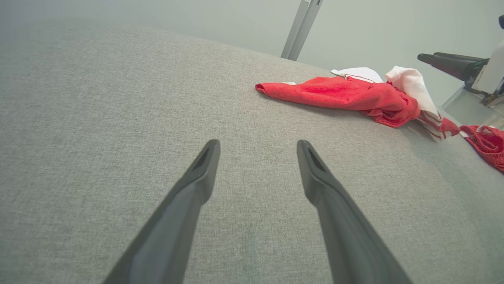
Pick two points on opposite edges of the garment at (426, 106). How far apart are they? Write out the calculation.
Real span ≈ 16.5 cm
Edges: (395, 66), (450, 136)
Span in the image = √((450 - 395)² + (136 - 66)²) = 89 px
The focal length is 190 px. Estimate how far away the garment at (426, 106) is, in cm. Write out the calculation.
Distance = focal length × real span / span in the image = 190 × 16.5 / 89 = 35.2 cm
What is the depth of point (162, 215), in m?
0.063
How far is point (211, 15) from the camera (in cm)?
63.0
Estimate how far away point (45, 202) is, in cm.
12.5
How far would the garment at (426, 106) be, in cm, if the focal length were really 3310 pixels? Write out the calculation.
Distance = focal length × real span / span in the image = 3310 × 16.5 / 89 = 613.7 cm
